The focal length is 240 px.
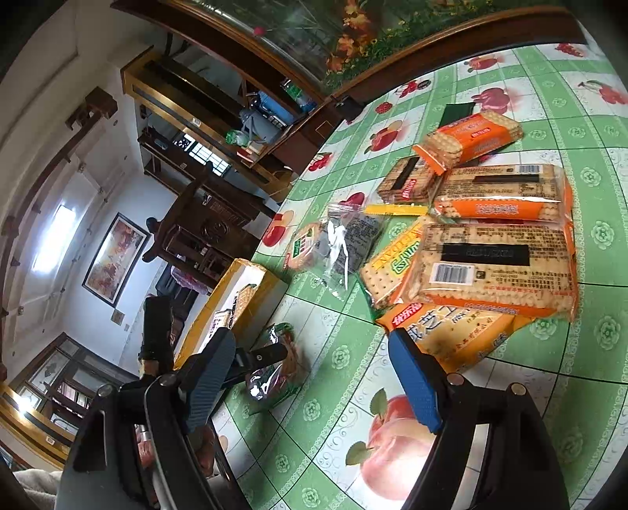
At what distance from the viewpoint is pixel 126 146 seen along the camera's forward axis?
9.329 ft

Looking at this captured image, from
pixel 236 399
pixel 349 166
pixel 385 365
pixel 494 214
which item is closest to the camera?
pixel 494 214

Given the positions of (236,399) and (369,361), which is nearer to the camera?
(369,361)

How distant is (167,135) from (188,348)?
4.634 m

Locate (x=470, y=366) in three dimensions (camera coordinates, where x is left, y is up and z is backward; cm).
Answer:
(-9.6, -6.1, -11.4)

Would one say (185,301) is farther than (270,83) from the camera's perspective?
Yes

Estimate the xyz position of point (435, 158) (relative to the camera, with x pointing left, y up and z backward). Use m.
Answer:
(-0.116, 0.100, -0.189)

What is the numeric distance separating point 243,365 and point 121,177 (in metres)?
5.452

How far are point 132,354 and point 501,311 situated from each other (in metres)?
5.562

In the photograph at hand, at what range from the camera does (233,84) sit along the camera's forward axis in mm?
3127

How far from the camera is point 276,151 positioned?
5.367 ft

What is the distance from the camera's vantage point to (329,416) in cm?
17.4

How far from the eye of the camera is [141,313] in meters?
3.957

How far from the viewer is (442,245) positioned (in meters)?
0.137

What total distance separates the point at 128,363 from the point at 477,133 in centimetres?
573.1

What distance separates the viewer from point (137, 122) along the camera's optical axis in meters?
2.251

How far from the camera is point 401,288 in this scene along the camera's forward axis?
0.155 metres
